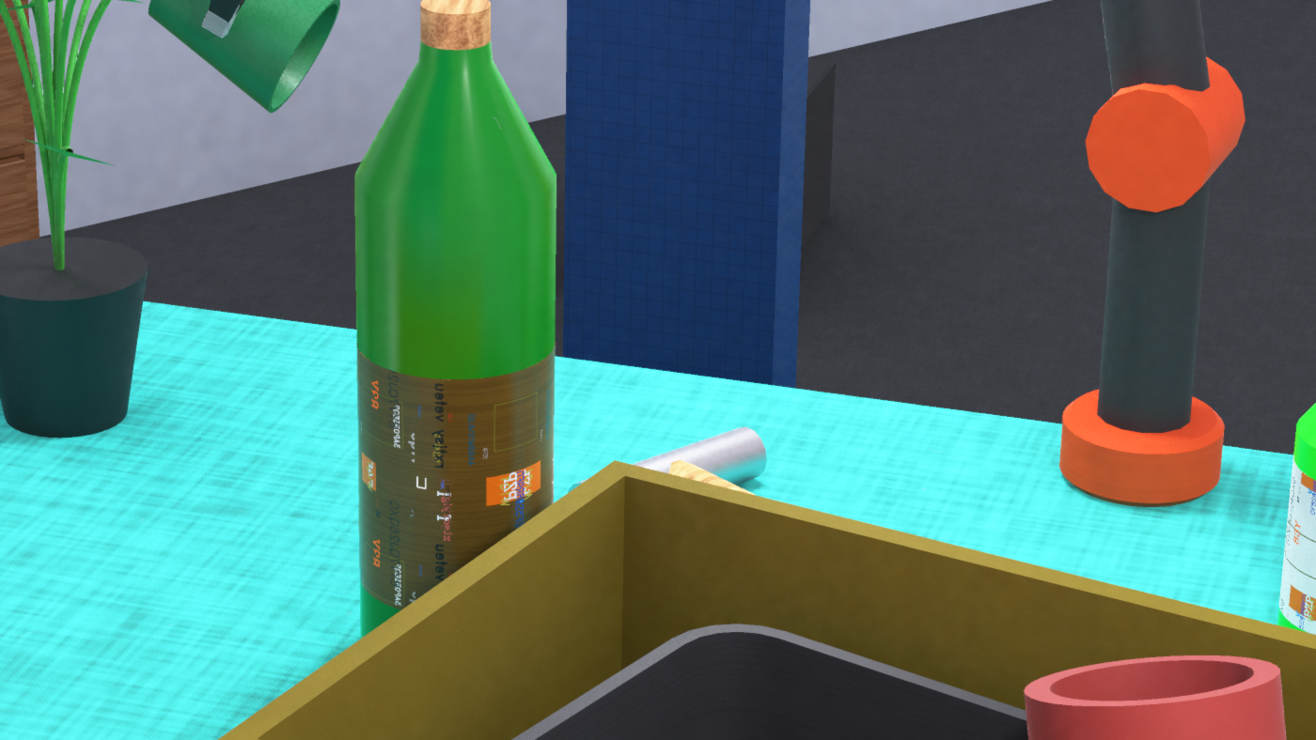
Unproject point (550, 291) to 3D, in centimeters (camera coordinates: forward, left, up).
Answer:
(160.0, 4.7, 3.4)

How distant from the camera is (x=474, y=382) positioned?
1584mm

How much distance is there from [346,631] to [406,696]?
25.6 centimetres

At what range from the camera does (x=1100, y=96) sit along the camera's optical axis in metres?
5.21

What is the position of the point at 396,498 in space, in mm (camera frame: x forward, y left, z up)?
(1612, 115, -57)

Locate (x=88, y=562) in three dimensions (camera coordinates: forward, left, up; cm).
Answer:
(176.1, 27.4, -9.3)

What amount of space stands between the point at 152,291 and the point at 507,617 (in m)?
3.00

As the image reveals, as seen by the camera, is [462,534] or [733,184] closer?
[462,534]

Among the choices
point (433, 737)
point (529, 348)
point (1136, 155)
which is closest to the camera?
point (433, 737)

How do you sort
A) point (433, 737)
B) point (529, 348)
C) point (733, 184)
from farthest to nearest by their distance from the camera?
point (733, 184)
point (529, 348)
point (433, 737)

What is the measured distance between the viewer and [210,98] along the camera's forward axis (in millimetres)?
4708

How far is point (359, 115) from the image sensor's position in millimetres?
4869

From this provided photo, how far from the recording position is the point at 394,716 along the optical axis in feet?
4.73

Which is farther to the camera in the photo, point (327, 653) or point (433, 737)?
point (327, 653)

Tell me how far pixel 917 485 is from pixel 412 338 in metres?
0.38

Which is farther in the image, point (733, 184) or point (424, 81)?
point (733, 184)

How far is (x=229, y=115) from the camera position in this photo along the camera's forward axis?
4.74m

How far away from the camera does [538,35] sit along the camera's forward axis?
5.02 meters

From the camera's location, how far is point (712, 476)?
1.81 meters

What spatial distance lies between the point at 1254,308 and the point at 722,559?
2991 millimetres

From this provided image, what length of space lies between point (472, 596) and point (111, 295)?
45.5 cm

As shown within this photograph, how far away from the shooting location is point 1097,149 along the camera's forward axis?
1787 millimetres

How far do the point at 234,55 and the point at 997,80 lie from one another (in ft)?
11.13
